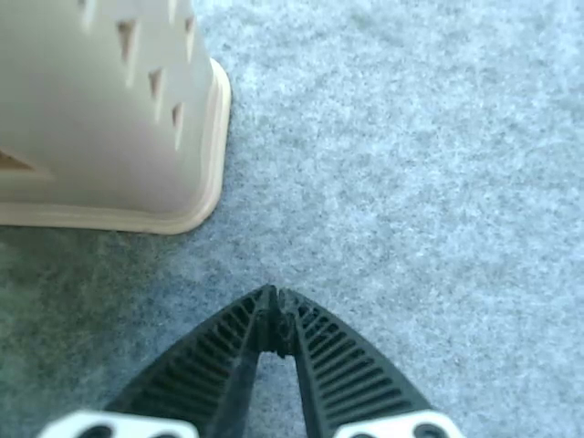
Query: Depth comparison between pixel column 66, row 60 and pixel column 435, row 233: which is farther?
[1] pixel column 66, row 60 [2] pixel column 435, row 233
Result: 2
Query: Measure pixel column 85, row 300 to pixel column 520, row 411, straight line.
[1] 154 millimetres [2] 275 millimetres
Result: 1
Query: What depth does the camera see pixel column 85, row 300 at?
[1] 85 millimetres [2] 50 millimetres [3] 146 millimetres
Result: 3
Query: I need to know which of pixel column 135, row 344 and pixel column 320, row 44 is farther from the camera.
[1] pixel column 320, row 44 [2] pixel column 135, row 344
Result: 1
